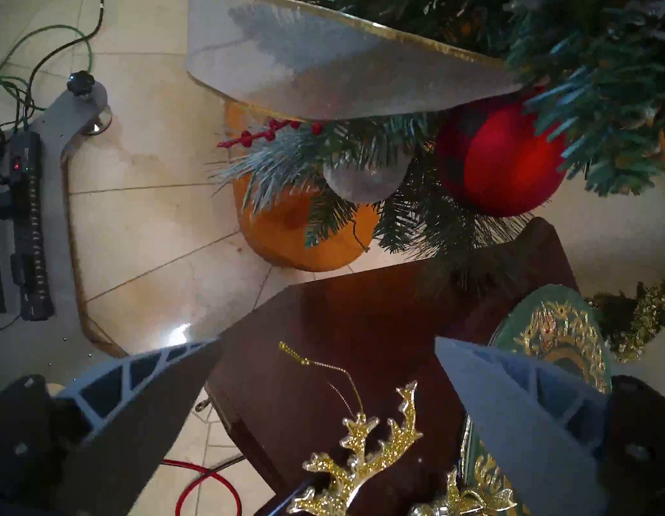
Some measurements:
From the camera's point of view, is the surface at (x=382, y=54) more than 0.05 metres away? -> Yes.
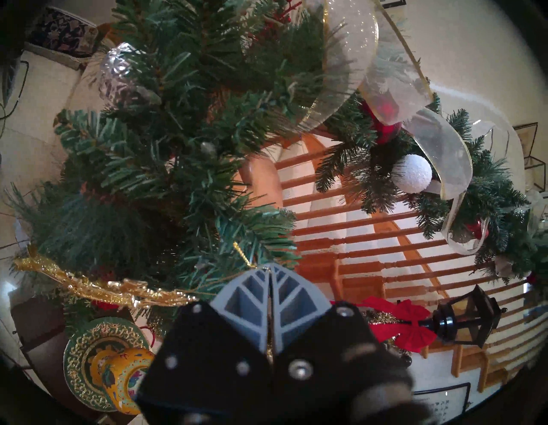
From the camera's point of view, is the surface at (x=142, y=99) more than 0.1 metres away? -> Yes.
